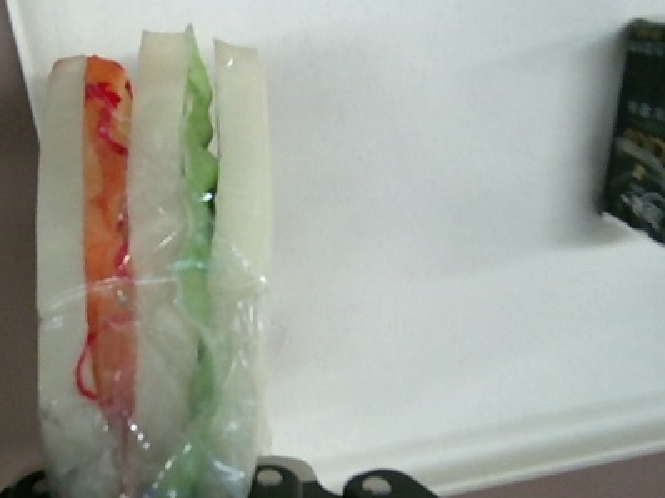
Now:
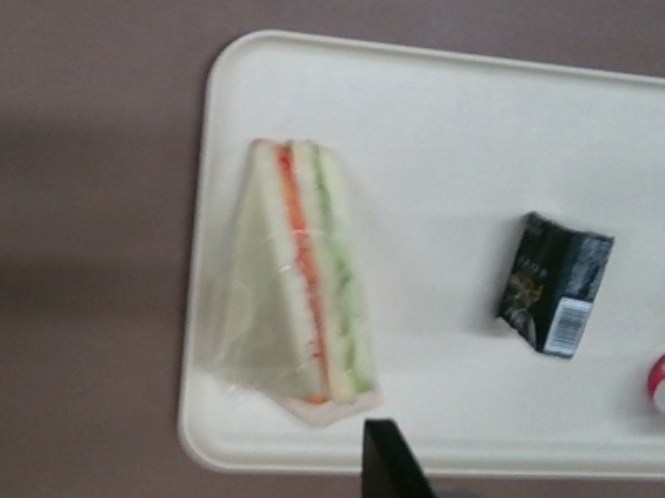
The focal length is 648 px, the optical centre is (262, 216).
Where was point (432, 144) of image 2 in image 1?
out of view
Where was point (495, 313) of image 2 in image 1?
[598, 208]
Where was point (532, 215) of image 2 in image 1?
[636, 26]
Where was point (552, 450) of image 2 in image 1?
out of view
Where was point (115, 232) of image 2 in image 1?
out of view
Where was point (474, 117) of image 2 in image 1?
out of view
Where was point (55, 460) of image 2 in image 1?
out of view
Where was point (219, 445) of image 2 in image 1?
out of view
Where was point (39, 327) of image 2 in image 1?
out of view
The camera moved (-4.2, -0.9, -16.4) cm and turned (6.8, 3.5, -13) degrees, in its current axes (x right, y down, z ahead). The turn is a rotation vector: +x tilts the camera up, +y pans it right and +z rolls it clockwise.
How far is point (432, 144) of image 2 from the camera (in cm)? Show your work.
In image 1: out of view, so can't triangulate
Estimated depth ≈ 38.7 cm
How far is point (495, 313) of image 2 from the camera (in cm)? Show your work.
In image 1: (598, 208)
Lens distortion: small
Without the rotation = (598, 208) rotated by (-6.8, -3.5, 13) degrees = (538, 354)
Disparity in x = 538 - 495 = 43 px
Pixels from centre = 538 - 262 = 276 px
Depth = (focal length × move right - pixels from centre × move ahead) / disparity = (648 × (-4.2) - 276 × (-16.4)) / 43 = (-2721.6 - (-4526.4)) / 43 = 1804.8 / 43 = 42.0 cm
